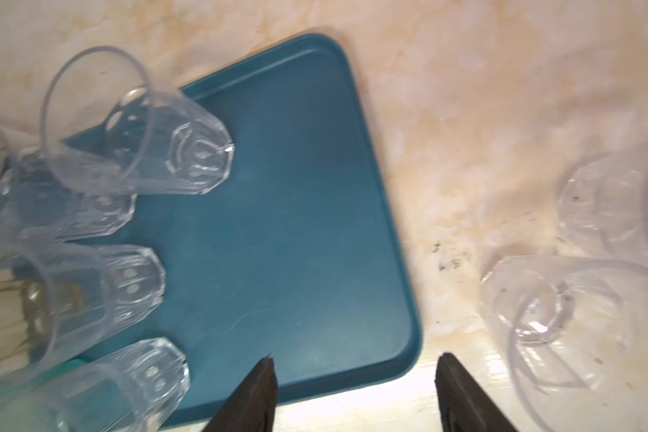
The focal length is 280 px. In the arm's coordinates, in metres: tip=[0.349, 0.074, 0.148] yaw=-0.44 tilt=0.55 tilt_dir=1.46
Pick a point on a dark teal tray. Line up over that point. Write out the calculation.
Dark teal tray: pixel (280, 252)
Going straight down, the gripper lands at: (390, 291)
Offset right in the picture ≈ -0.097 m
Offset up in the picture ≈ 0.028 m
Picture right, in the arm's axes = (cos(yaw), sin(yaw)) = (cos(-0.44), sin(-0.44)) = (0.905, -0.426)
Picture up, in the arm's axes = (-sin(yaw), cos(yaw)) = (0.426, 0.905)
Move = offset right * picture right + offset up * picture up = -0.097 * (0.905, -0.426) + 0.028 * (0.426, 0.905) = (-0.076, 0.067) m
Goal = tip + move = (0.349, 0.074) + (-0.076, 0.067) = (0.273, 0.141) m
Distance to move = sqrt((-0.076)^2 + 0.067^2) = 0.101 m
Lined up before moving (within 0.02 m)? 0.101 >= 0.02, so no
